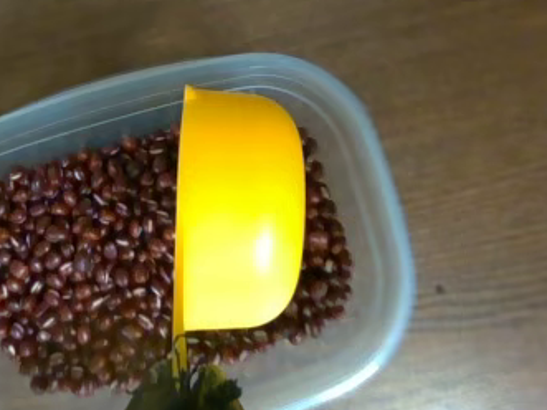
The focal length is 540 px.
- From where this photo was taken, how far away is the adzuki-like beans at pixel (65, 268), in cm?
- 18.9 centimeters
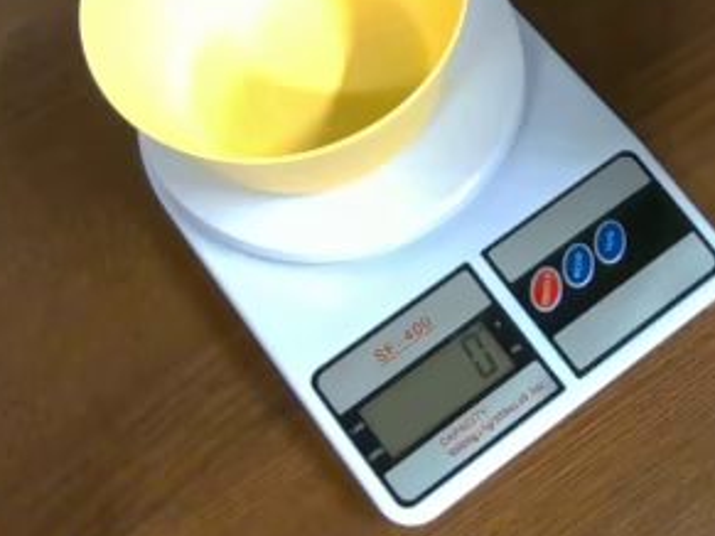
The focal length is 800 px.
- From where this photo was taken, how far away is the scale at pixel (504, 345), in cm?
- 26.9 centimeters
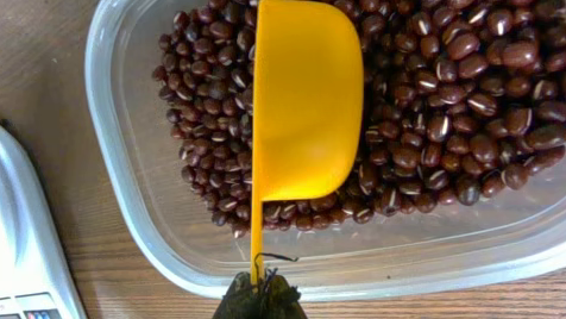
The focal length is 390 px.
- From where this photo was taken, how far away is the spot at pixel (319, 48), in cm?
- 10.7 centimeters
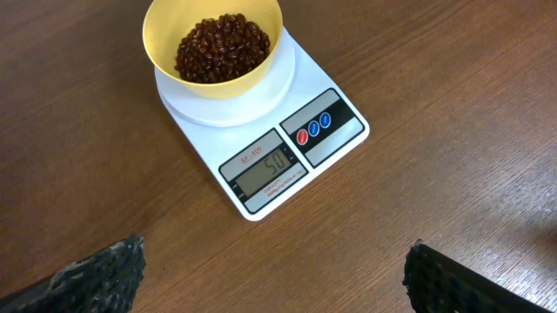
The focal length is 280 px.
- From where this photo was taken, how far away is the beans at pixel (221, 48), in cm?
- 27.0 centimeters
